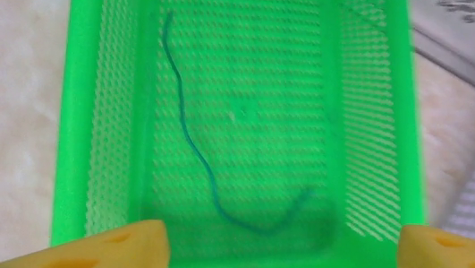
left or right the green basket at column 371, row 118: right
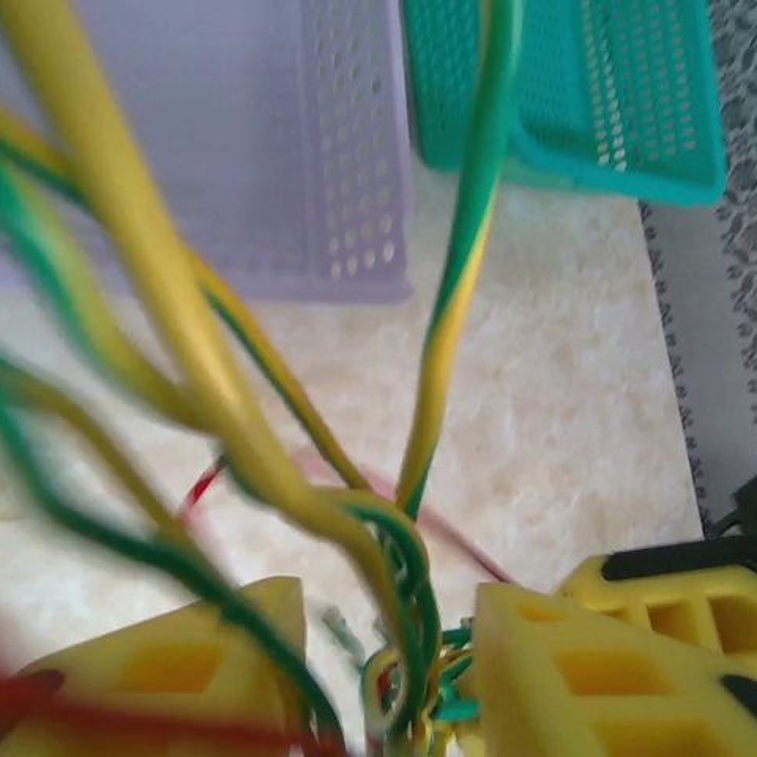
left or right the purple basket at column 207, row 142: left
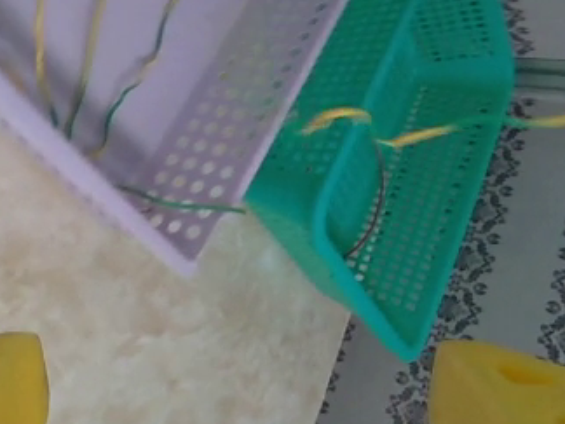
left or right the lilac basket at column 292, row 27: right
